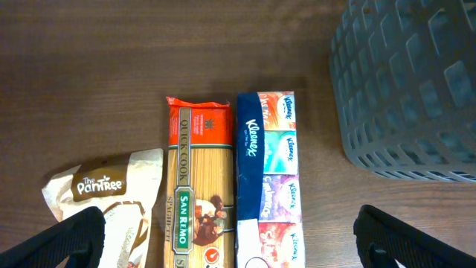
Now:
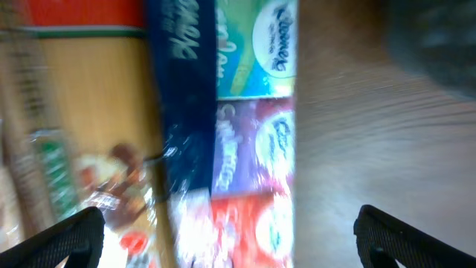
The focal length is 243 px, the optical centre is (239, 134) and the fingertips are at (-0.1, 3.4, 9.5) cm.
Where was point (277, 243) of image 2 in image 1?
[294, 255]
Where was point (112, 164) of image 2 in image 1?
[209, 206]
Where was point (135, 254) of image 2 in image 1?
[211, 265]
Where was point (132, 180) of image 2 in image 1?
[217, 215]
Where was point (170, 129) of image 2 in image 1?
[241, 185]
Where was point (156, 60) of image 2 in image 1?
[238, 157]
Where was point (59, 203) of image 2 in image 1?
[180, 225]
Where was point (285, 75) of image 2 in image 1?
[292, 164]
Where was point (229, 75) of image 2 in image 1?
[269, 163]
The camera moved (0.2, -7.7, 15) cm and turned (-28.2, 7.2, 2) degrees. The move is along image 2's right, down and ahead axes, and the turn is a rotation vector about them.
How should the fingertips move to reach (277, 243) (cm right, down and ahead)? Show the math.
In image 1: (294, 255)
Lens distortion: small
With the camera's turn undone = (294, 255) rotated by (28.2, -7.2, -2) degrees = (260, 124)
Shift in y = 124 − 243 = -119 px
Pixels from centre = 124 − 134 = -10 px
Depth = (focal length × move down − pixels from centre × move ahead) / shift = (243 × (-7.7) − (-10) × 15) / (-119) = (-1871.1 − (-150)) / (-119) = -1721.1 / (-119) = 14.5 cm
Right of the camera = (x − centre x) × depth / focal length = (277 − 239) × 14.5 / 243 = 2.3 cm
Down from the camera = (y − centre y) × depth / focal length = (243 − 134) × 14.5 / 243 = 6.5 cm
From the fingertips = (right, down, depth) − fingertips = (2.3, 6.5, 14.5) − (-0.1, 3.4, 9.5) = (2.4, 3.1, 5.0) cm
Between the fingers? no
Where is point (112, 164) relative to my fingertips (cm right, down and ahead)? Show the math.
In image 1: (209, 206)
Lens distortion: small
With the camera's turn undone = (209, 206) rotated by (28.2, -7.2, -2) degrees = (178, 85)
Shift in y = 85 − 164 = -79 px
Pixels from centre = 85 − 134 = -49 px
Depth = (focal length × move down − pixels from centre × move ahead) / shift = (243 × (-7.7) − (-49) × 15) / (-79) = (-1871.1 − (-735)) / (-79) = -1136.1 / (-79) = 14.4 cm
Right of the camera = (x − centre x) × depth / focal length = (112 − 239) × 14.4 / 243 = -7.5 cm
Down from the camera = (y − centre y) × depth / focal length = (164 − 134) × 14.4 / 243 = 1.8 cm
From the fingertips = (right, down, depth) − fingertips = (-7.5, 1.8, 14.4) − (-0.1, 3.4, 9.5) = (-7.4, -1.6, 4.9) cm
Between the fingers? no
